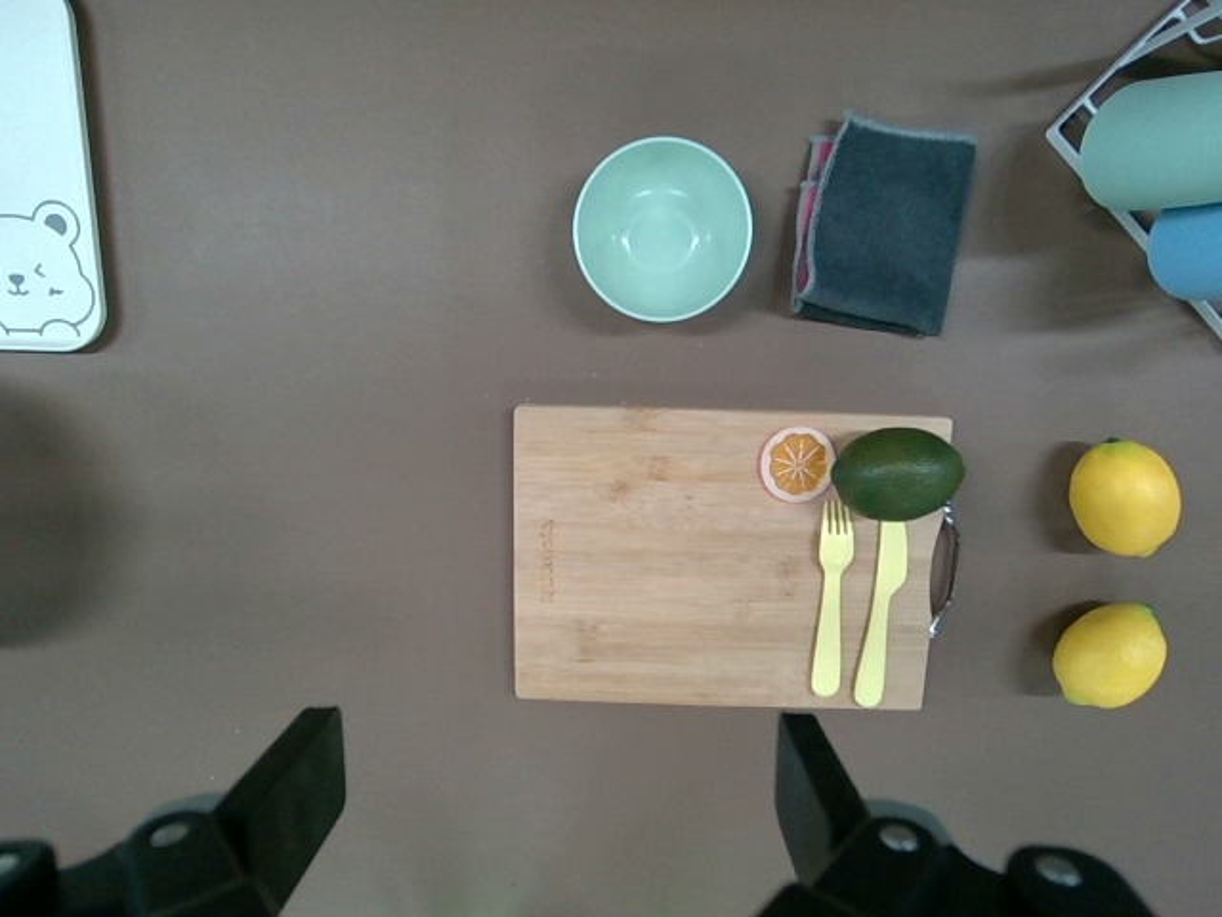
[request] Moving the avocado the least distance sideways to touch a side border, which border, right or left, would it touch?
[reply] right
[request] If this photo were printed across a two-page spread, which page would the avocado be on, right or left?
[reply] right
